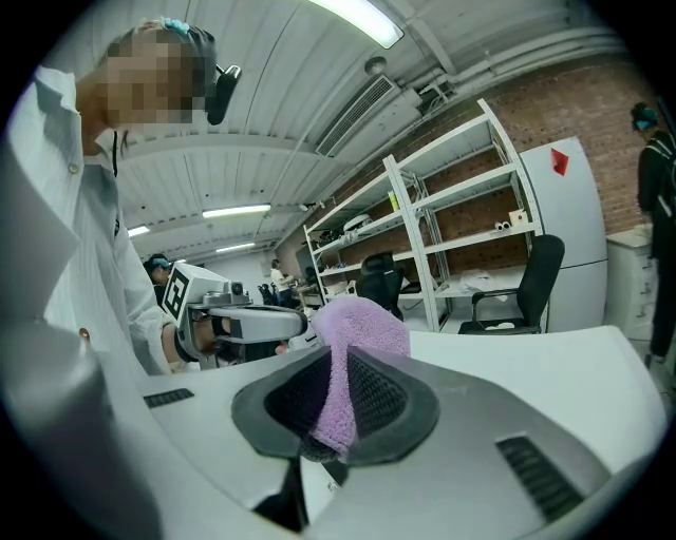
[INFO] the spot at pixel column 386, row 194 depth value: 7 feet.
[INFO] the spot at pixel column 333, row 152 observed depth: 7 feet.
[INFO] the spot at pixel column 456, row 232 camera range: 5 feet.
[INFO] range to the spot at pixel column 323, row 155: 7 feet.
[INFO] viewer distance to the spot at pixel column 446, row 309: 6 feet.
